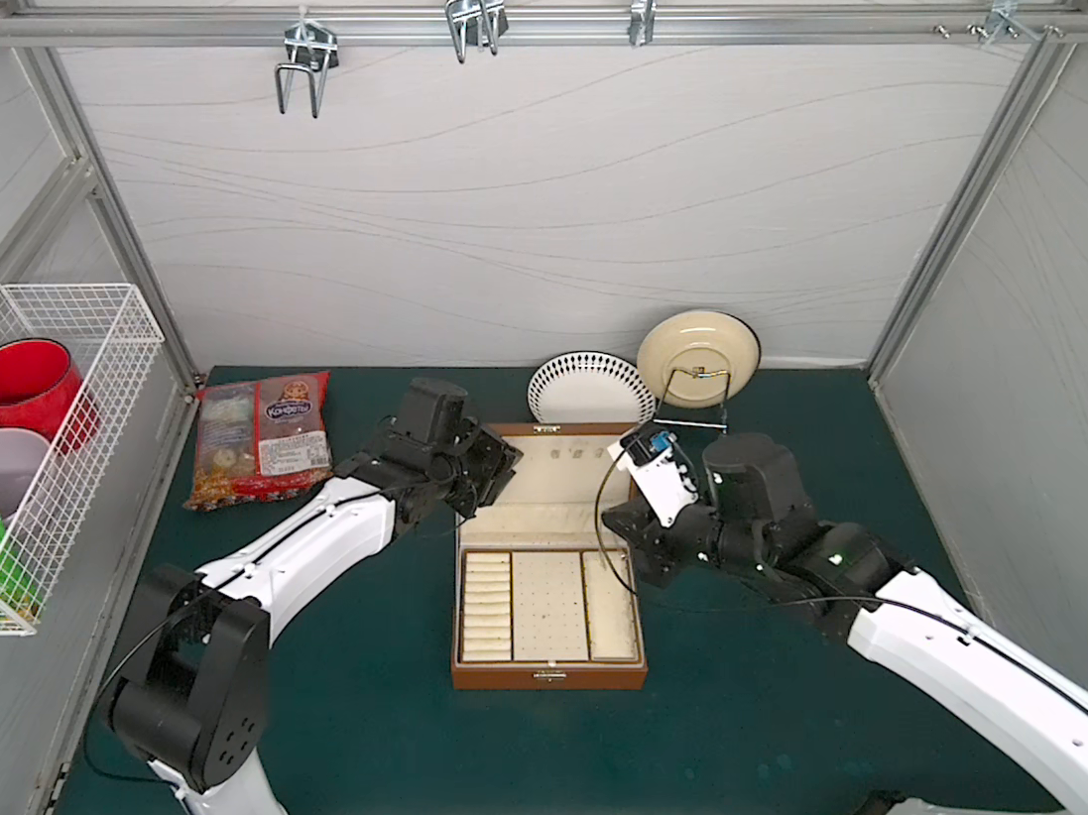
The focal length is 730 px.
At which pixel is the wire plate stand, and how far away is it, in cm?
(657, 417), 113.3 cm
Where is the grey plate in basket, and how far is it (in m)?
(4, 461), 0.665 m
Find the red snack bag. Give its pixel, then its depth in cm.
(267, 437), 109.1 cm
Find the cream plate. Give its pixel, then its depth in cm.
(692, 360), 105.5 cm
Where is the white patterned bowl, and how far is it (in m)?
(569, 388), 1.203 m
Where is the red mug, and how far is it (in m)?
(24, 383), 0.663 m
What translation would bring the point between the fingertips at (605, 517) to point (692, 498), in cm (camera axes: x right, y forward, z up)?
7.4, -7.0, 2.6
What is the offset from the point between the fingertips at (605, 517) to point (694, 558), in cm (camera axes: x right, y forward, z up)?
6.6, -10.9, -2.5
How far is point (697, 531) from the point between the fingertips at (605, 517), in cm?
13.4
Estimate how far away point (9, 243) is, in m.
0.816
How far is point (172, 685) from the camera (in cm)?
48.5
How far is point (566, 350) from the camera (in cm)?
120.8
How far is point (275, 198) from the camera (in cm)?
102.2
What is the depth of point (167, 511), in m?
1.062
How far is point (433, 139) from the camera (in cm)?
95.3
